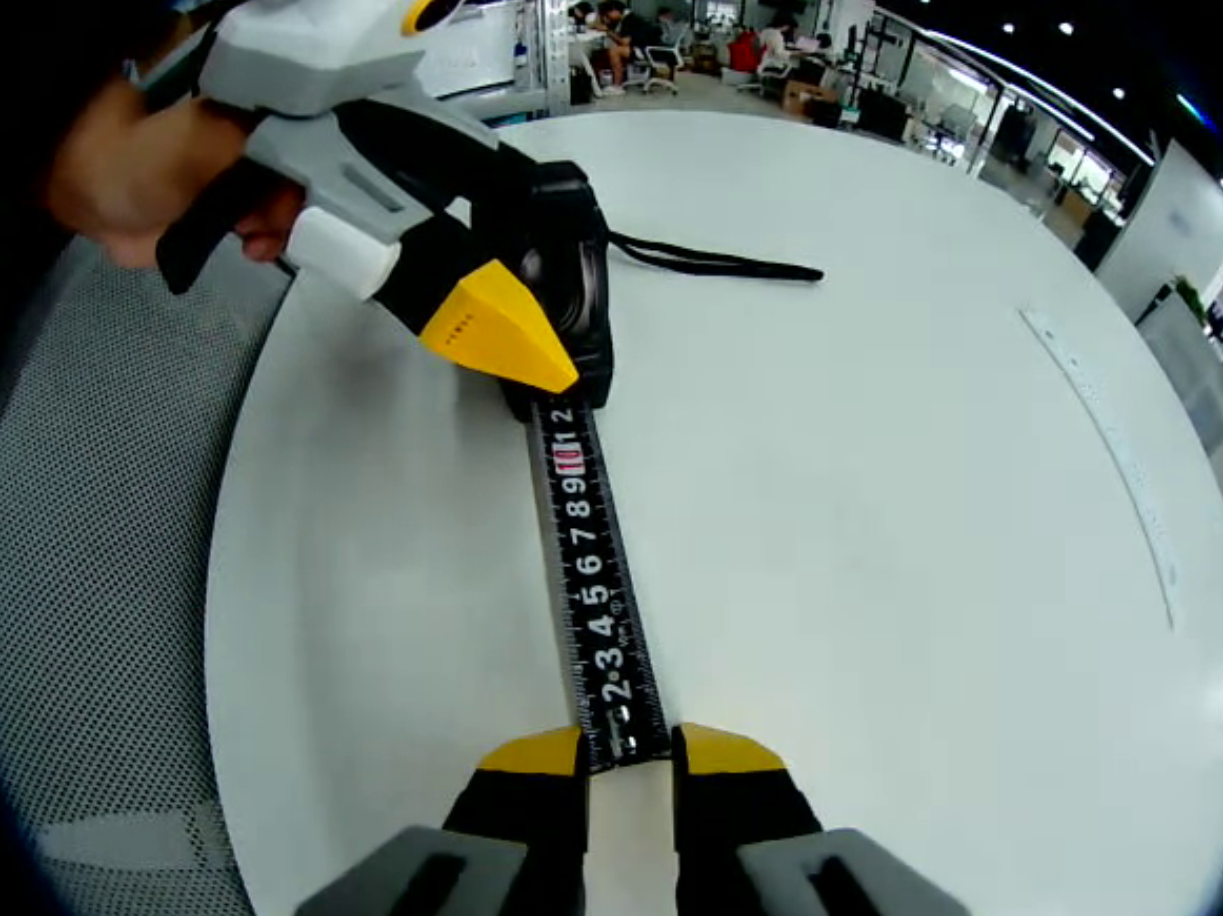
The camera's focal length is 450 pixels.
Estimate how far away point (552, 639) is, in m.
0.14
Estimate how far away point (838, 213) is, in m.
0.27
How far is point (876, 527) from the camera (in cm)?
15.6
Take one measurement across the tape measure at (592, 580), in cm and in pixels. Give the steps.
Real size ≈ 2.3 cm
Edge pixels: (555, 590), (629, 572)
Apparent size = √((629 - 555)² + (590 - 572)²) = 76 px
